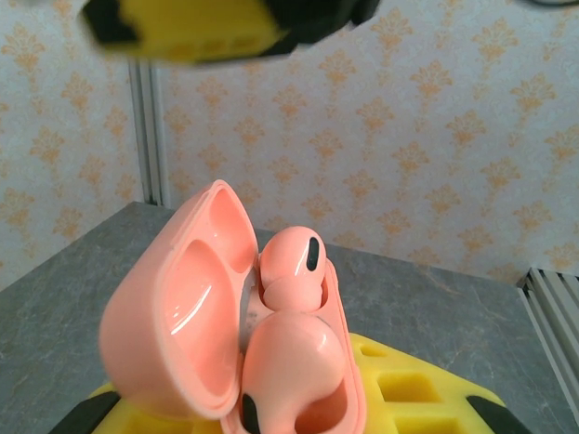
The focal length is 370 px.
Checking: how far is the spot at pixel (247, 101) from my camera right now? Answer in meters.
The camera is 0.630 meters from the spot at pixel (247, 101).
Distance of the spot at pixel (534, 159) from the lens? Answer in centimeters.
Depth: 55.8 centimeters.
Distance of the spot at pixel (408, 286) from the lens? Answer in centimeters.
Maybe 56.2 centimeters.
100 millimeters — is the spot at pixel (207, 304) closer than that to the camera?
yes
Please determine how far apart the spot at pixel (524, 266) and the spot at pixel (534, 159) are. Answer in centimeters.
Just about 19.6 centimeters.
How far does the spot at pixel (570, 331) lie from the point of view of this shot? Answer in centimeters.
Looks like 50.8 centimeters.
